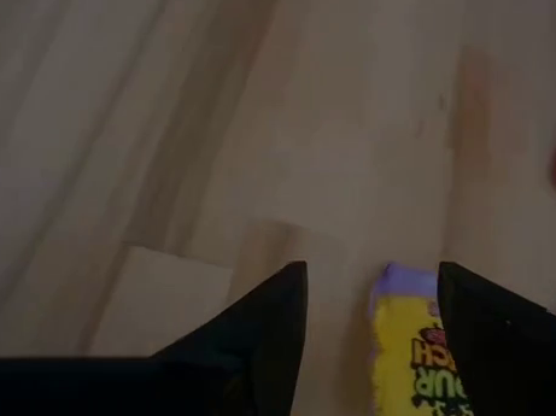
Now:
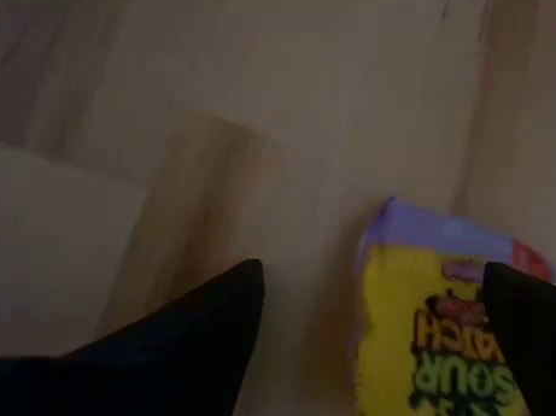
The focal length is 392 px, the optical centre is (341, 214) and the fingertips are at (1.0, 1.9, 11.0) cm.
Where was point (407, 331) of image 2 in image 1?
[407, 353]
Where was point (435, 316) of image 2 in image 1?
[427, 343]
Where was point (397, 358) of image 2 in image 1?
[401, 371]
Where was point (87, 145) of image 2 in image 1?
[198, 244]
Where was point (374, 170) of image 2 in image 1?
[379, 244]
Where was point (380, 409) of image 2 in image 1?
[392, 405]
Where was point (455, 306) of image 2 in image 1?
[440, 335]
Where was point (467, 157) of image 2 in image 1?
[446, 228]
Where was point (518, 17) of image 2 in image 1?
[475, 124]
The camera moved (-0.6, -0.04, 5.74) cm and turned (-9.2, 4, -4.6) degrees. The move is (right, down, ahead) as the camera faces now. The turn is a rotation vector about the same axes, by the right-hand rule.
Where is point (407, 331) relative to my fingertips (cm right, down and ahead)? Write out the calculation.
In image 1: (407, 353)
Lens distortion: small
With the camera's turn undone = (407, 353) rotated by (9.2, -4, 4.6) degrees = (369, 288)
Shift in y = 288 − 331 = -43 px
Pixels from centre = 288 − 214 = 74 px
Depth = (focal length × move down − pixels from centre × move ahead) / shift = (392 × (-0.04) − 74 × 5.74) / (-43) = (-15.68 − 424.76) / (-43) = -440.44 / (-43) = 10.2 cm
Right of the camera = (x − centre x) × depth / focal length = (407 − 341) × 10.2 / 392 = 1.7 cm
Down from the camera = (y − centre y) × depth / focal length = (331 − 214) × 10.2 / 392 = 3.0 cm
From the fingertips = (right, down, depth) − fingertips = (1.7, 3.0, 10.2) − (1.0, 1.9, 11.0) = (0.7, 1.1, -0.8) cm
Between the fingers? yes
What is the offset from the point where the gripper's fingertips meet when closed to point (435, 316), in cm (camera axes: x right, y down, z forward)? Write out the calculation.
In image 1: (427, 343)
Lens distortion: small
With the camera's turn undone = (427, 343) rotated by (9.2, -4, 4.6) degrees = (388, 280)
Shift in x = 388 − 435 = -47 px
Pixels from centre = 388 − 341 = 47 px
Depth = (focal length × move right − pixels from centre × move ahead) / shift = (392 × (-0.6) − 47 × 5.74) / (-47) = (-235.2 − 269.78) / (-47) = -504.98 / (-47) = 10.7 cm
Right of the camera = (x − centre x) × depth / focal length = (435 − 341) × 10.7 / 392 = 2.6 cm
Down from the camera = (y − centre y) × depth / focal length = (316 − 214) × 10.7 / 392 = 2.8 cm
From the fingertips = (right, down, depth) − fingertips = (2.6, 2.8, 10.7) − (1.0, 1.9, 11.0) = (1.6, 0.9, -0.3) cm
Between the fingers? yes
